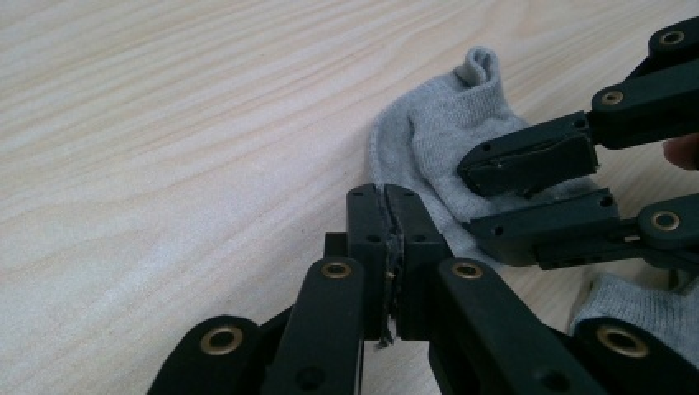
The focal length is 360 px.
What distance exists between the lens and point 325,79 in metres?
0.16

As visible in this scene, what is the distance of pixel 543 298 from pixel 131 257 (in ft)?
0.46

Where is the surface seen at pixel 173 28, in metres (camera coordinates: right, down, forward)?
(-0.079, -0.076, 0.159)

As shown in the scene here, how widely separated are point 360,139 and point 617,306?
0.354 feet

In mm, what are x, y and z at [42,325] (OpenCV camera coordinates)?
(-86, 36, 100)

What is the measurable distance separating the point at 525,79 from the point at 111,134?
0.609 feet

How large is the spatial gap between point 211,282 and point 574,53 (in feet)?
0.70

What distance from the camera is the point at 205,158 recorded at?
0.13m

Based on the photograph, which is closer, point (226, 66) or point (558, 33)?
point (226, 66)

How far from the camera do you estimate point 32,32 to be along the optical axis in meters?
0.15

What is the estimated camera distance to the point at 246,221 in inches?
4.84

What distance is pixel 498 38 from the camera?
0.19 meters

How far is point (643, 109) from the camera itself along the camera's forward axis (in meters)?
0.10

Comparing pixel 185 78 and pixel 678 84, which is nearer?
pixel 678 84

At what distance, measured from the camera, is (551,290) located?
128mm

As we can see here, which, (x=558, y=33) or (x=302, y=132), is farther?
(x=558, y=33)

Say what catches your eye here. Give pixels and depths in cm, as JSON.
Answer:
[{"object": "grey sock", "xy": [427, 130], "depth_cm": 13.4}]

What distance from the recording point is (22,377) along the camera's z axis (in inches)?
3.69
